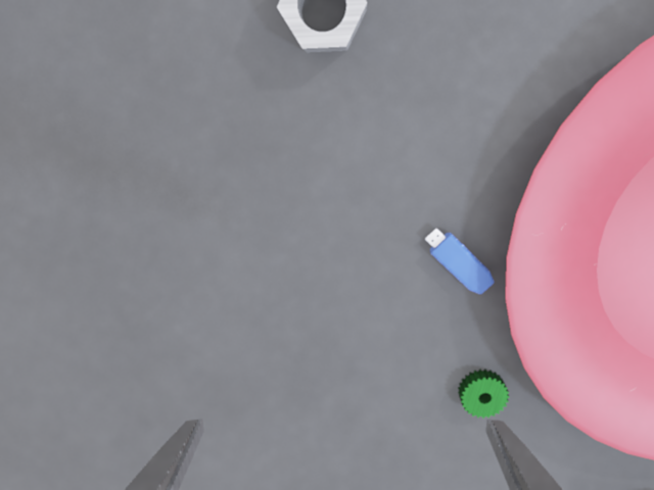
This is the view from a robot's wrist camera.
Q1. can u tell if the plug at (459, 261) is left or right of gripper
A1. right

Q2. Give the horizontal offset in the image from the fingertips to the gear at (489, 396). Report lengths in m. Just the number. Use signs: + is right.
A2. 0.081

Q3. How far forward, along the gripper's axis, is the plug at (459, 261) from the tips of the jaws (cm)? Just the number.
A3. 9.7

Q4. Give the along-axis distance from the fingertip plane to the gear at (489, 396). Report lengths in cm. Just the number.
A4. 9.7

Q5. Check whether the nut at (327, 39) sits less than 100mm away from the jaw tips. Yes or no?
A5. no

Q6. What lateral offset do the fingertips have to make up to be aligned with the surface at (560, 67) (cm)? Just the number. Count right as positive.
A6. 9.9

